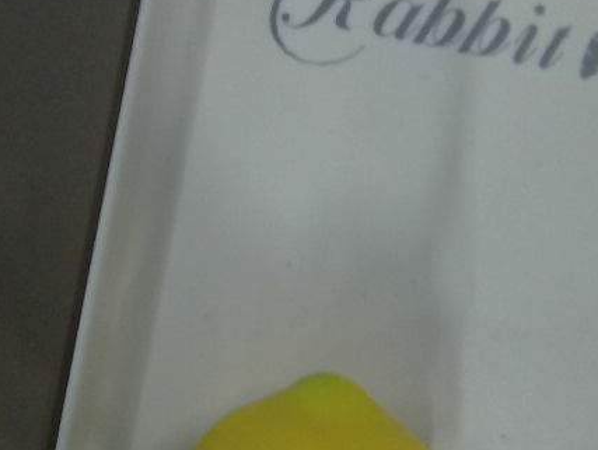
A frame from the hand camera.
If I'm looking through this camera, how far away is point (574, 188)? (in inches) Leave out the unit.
6.6
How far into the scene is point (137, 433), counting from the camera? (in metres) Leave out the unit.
0.165
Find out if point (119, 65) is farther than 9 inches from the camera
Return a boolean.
false
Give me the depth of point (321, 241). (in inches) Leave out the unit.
6.5
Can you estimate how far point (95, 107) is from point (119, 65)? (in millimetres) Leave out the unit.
12
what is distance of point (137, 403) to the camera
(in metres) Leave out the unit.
0.164
